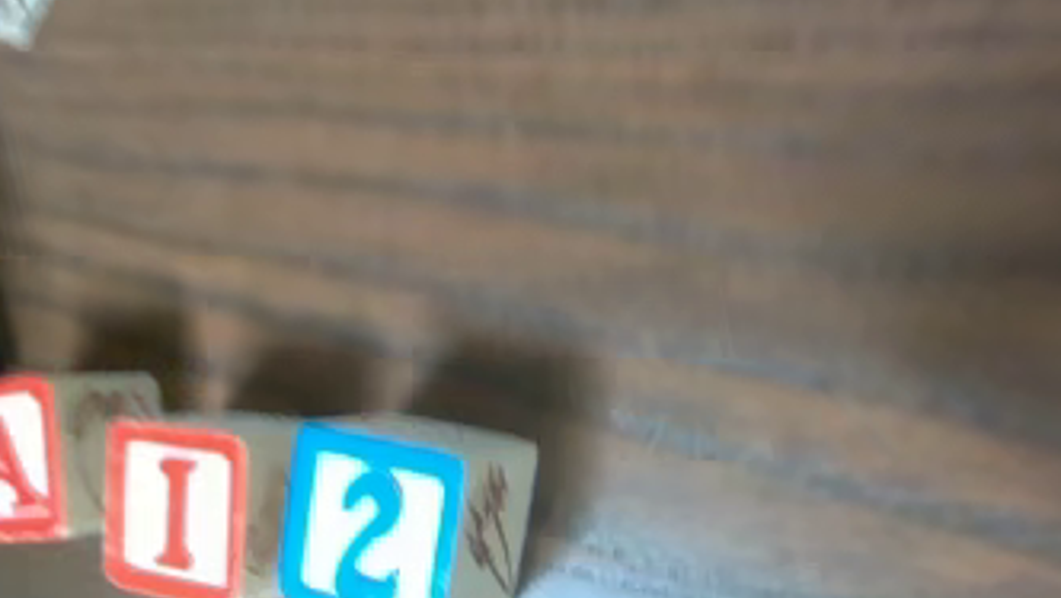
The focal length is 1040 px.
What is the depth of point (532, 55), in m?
0.17
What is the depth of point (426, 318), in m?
0.19
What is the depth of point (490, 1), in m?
0.18
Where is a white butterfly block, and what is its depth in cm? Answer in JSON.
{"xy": [407, 506], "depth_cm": 15.6}
